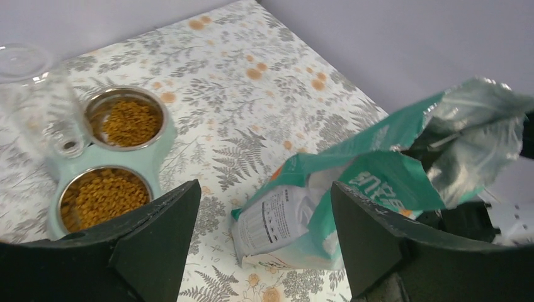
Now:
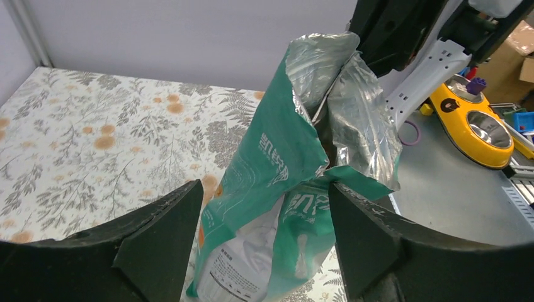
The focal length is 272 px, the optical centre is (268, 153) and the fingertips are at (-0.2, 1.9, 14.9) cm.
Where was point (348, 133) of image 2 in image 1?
[451, 162]
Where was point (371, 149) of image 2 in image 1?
[462, 179]
